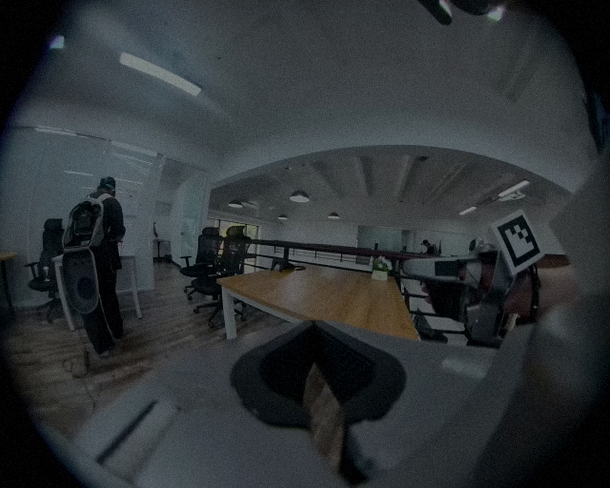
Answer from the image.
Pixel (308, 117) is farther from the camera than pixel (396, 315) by 1.19 meters.
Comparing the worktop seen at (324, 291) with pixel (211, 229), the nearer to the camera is the worktop seen at (324, 291).
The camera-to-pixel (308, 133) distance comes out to 1.70 meters.
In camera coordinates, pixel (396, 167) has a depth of 3.80 meters.
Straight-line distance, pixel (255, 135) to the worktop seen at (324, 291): 2.93 meters.
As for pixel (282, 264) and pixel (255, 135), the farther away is pixel (255, 135).
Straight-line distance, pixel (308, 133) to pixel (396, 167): 3.67 meters.
